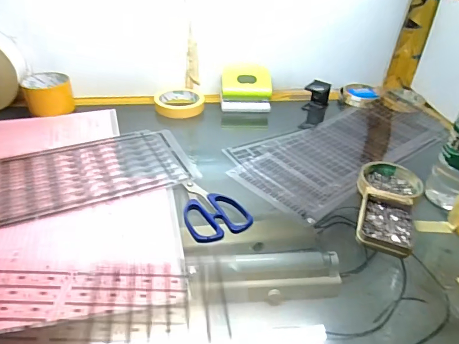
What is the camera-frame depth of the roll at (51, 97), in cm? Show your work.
Edge pixels: (22, 94), (73, 94)
Actual span across the view ≈ 9.3 cm
Apparent span = 73 − 22 = 51 px
Focal length ≈ 350 px
Distance = focal length × actual span / apparent span = 350 × 9.3 / 51 = 63.8 cm
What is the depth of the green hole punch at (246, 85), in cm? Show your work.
Edge pixels: (220, 89), (272, 89)
Actual span across the view ≈ 10.3 cm
Apparent span = 272 − 220 = 52 px
Distance = focal length × actual span / apparent span = 350 × 10.3 / 52 = 69.3 cm
